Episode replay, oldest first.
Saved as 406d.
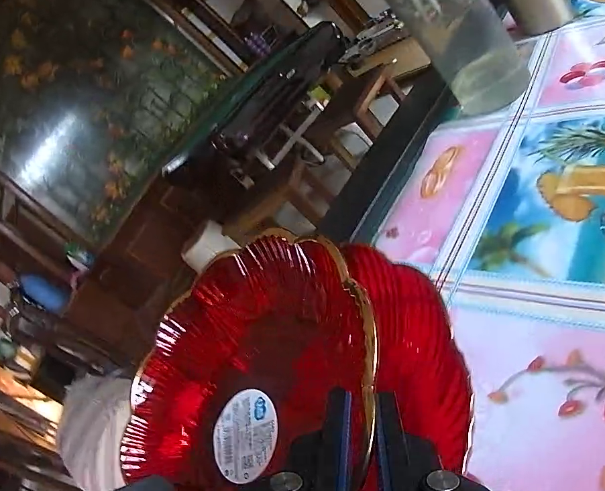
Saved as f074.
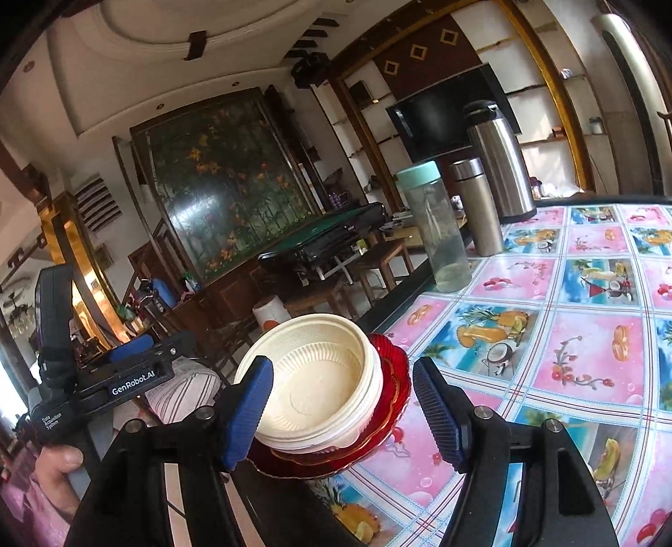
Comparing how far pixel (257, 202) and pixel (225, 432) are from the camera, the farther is pixel (257, 202).
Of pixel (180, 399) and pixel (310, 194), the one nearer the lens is pixel (180, 399).
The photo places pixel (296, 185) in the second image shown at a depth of 11.3 feet.
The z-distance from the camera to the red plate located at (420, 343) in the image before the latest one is 0.4 feet.
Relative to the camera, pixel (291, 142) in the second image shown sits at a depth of 11.1 feet.
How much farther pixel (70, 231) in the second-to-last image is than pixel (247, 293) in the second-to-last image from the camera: 7.6 feet.
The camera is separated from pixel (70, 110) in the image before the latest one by 8.3 feet.
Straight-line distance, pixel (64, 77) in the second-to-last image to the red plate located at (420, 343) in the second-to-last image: 10.6 feet.
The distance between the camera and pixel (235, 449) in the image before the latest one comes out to 0.5 feet.
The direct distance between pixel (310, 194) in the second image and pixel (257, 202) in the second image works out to 2.6 feet.
